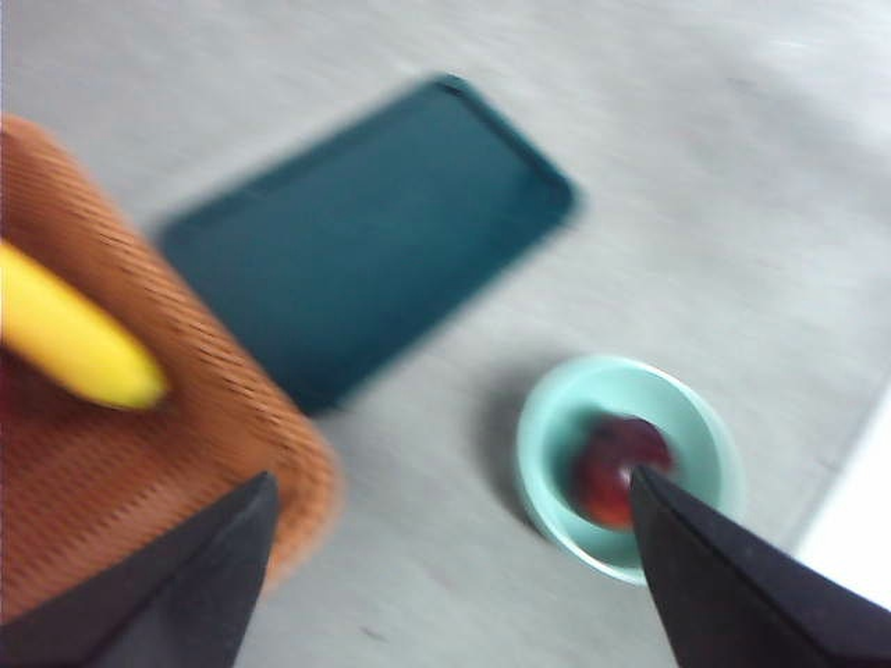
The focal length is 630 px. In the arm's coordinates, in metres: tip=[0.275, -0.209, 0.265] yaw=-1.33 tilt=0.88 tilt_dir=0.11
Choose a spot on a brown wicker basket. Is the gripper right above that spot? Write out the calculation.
Brown wicker basket: at (100, 480)
Going straight down, the gripper lands at: (386, 617)
Gap right in the image ≈ -0.146 m
Gap up in the image ≈ 0.059 m
Image right, in the arm's axes = (cos(yaw), sin(yaw)) = (cos(-1.33), sin(-1.33)) = (0.238, -0.971)
Image up, in the arm's axes = (-sin(yaw), cos(yaw)) = (0.971, 0.238)
Move = gap right × image right + gap up × image up = -0.146 × (0.238, -0.971) + 0.059 × (0.971, 0.238) = (0.023, 0.156) m
Goal = tip + move = (0.275, -0.209) + (0.023, 0.156) = (0.298, -0.053) m
Distance to move = √(0.023² + 0.156²) = 0.158 m
Lined up (within 0.02 m)? 0.158 ≥ 0.02, so no
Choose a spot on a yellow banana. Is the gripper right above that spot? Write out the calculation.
Yellow banana: at (53, 327)
Going straight down, the gripper lands at: (386, 617)
Gap right in the image ≈ -0.170 m
Gap up in the image ≈ 0.119 m
Image right, in the arm's axes = (cos(yaw), sin(yaw)) = (cos(-1.33), sin(-1.33)) = (0.238, -0.971)
Image up, in the arm's axes = (-sin(yaw), cos(yaw)) = (0.971, 0.238)
Move = gap right × image right + gap up × image up = -0.170 × (0.238, -0.971) + 0.119 × (0.971, 0.238) = (0.075, 0.193) m
Goal = tip + move = (0.275, -0.209) + (0.075, 0.193) = (0.350, -0.016) m
Distance to move = √(0.075² + 0.193²) = 0.207 m
Lined up (within 0.02 m)? 0.207 ≥ 0.02, so no
